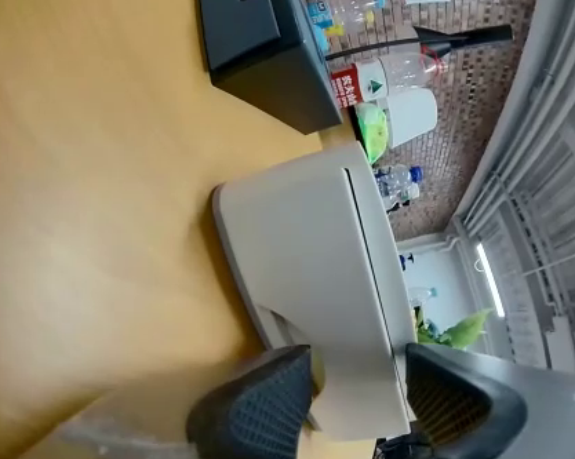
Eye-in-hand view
Please report the distance between the lens and the box at (319,252). Round it.
Looks like 9 centimeters.

From the camera, how far is the surface at (395,393)? Round it.
Depth: 9 centimeters.

From where this photo was taken, how far away is the surface at (268,215)? Round it.
Depth: 9 centimeters.

Work out how far the surface at (439,241) is from the camera's viewpoint. Round it.
That's 291 centimeters.

What is the Euclidean distance between the box at (319,252) and the surface at (447,356)? Round it.
Close to 7 centimeters.

In this picture, how far from the camera is the surface at (315,335)? Round it.
10 centimeters or so.

Is the surface at (447,356) farther from the camera than the surface at (397,338), or is it the other way around?
The surface at (397,338) is farther.

